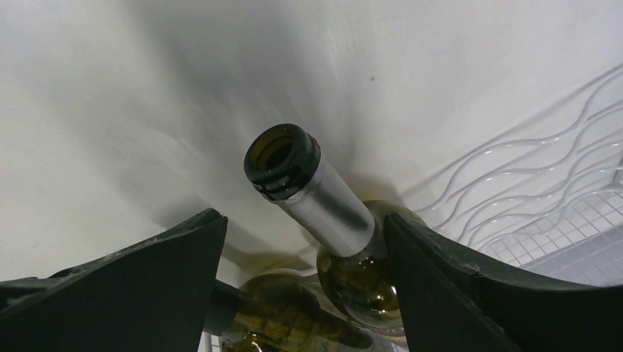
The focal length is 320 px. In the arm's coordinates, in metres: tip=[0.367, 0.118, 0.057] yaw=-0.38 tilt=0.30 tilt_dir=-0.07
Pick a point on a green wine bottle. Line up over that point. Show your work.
Green wine bottle: pixel (316, 202)
Spot straight below the gripper: (303, 213)
Gap right in the image ≈ 0.000 m
Gap up in the image ≈ 0.026 m
Image right, in the arm's axes = (cos(yaw), sin(yaw)) = (cos(-0.38), sin(-0.38)) = (0.929, -0.371)
Image up, in the arm's axes = (-sin(yaw), cos(yaw)) = (0.371, 0.929)
Move = gap right × image right + gap up × image up = 0.000 × (0.929, -0.371) + 0.026 × (0.371, 0.929) = (0.010, 0.024) m
Goal = tip + move = (0.367, 0.118) + (0.010, 0.024) = (0.377, 0.142) m
Distance to move = √(0.010² + 0.024²) = 0.026 m
Already lined up (within 0.02 m)? 0.026 ≥ 0.02, so no
